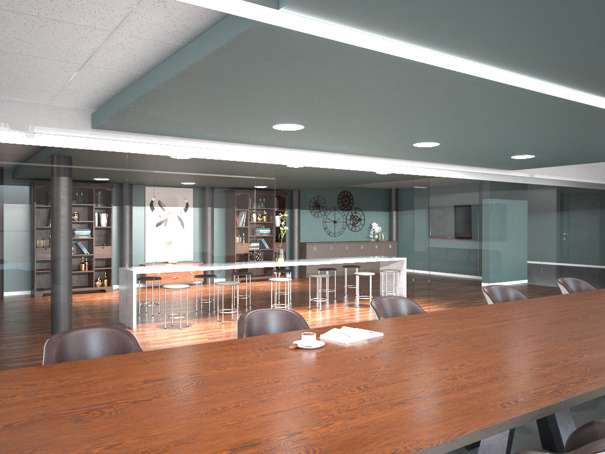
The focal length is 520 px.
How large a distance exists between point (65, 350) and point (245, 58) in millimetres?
1578

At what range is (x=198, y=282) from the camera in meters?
4.92

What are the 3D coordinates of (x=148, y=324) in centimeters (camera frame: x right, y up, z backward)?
(-137, -87, -465)

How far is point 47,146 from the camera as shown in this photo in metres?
4.18

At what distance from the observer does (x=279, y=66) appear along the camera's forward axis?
2.56m

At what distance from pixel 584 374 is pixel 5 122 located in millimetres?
4064

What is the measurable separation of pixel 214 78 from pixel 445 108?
1.58 m

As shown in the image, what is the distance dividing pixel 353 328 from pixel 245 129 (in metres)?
2.23

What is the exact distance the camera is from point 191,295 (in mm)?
4878

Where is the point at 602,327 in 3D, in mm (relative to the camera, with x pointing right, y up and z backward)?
(1632, -544, -2846)

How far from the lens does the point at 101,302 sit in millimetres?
4425

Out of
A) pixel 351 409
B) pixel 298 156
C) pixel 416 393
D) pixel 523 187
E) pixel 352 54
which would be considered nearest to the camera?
pixel 351 409

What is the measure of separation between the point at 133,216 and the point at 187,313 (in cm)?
102

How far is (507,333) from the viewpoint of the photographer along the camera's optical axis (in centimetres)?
267

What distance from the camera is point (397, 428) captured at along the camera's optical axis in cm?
143

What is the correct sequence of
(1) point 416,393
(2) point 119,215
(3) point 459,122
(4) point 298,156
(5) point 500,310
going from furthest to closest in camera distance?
(4) point 298,156 > (2) point 119,215 > (3) point 459,122 > (5) point 500,310 > (1) point 416,393

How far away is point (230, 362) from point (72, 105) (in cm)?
295

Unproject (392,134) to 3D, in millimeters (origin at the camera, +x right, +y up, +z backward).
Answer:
(773, 793, -4495)

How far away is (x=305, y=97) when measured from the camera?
3179 mm

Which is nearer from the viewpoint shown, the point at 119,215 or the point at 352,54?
the point at 352,54

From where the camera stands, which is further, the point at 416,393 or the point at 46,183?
the point at 46,183

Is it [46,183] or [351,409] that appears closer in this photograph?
[351,409]

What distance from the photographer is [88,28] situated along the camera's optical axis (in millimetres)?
2498
